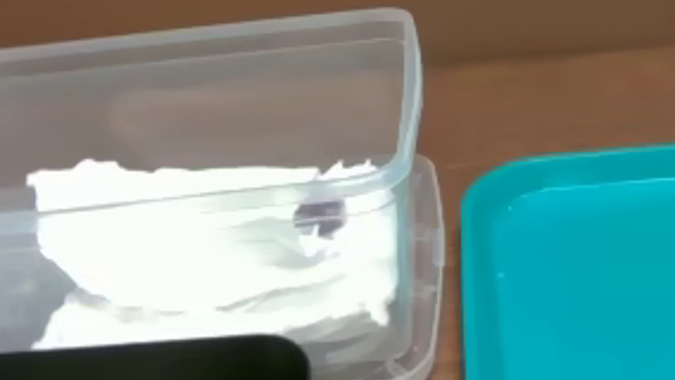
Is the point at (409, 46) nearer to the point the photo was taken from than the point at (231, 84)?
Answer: yes
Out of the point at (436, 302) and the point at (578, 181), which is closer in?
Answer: the point at (436, 302)
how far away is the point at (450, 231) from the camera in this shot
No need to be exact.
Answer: 42cm
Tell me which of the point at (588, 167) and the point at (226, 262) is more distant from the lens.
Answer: the point at (588, 167)
